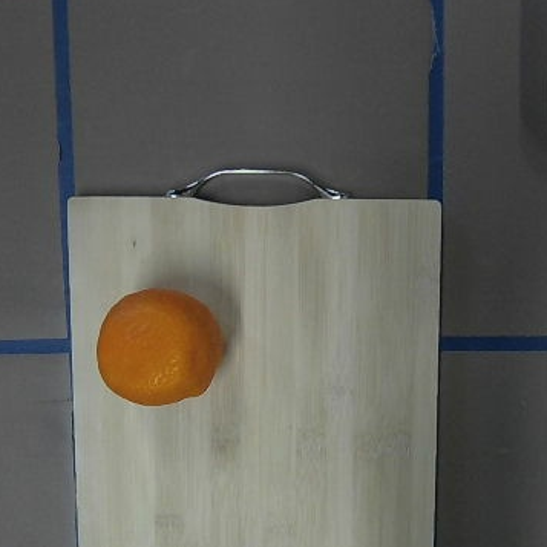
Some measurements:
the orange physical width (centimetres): 6.9
